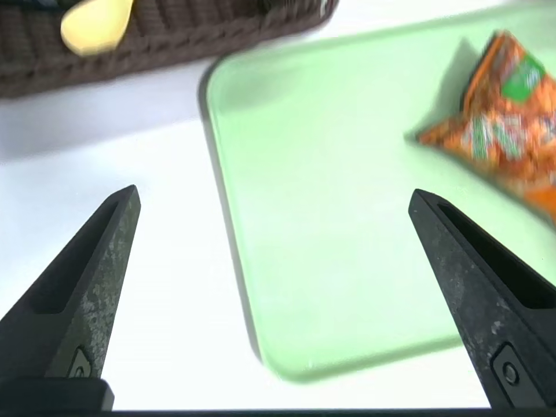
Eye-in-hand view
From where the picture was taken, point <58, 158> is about 290 millimetres away.
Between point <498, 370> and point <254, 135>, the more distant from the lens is point <254, 135>.
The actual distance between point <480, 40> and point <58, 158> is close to 370 millimetres.
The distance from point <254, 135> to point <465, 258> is 233 millimetres.
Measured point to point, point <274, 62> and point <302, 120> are 54 millimetres apart.
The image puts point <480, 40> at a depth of 335 millimetres.
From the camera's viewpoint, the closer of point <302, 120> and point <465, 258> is point <465, 258>.
